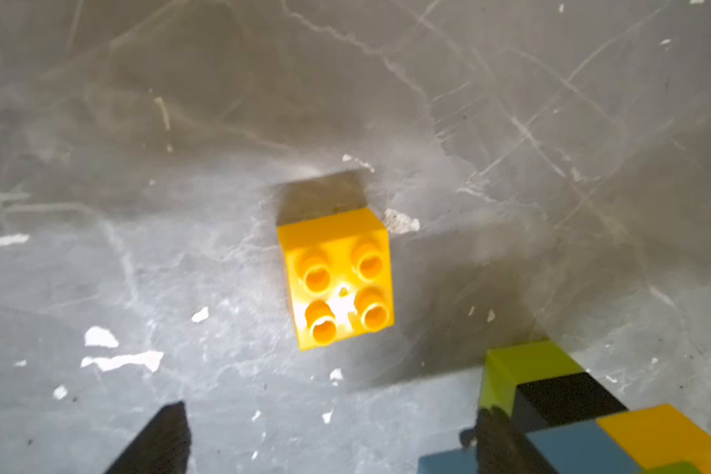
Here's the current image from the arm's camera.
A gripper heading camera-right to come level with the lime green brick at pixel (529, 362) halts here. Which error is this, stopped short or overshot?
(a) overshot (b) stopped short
b

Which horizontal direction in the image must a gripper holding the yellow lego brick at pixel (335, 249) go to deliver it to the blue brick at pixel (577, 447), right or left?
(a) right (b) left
a

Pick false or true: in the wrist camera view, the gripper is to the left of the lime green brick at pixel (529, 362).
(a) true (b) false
a

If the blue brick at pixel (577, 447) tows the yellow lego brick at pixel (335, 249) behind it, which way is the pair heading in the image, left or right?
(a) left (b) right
b

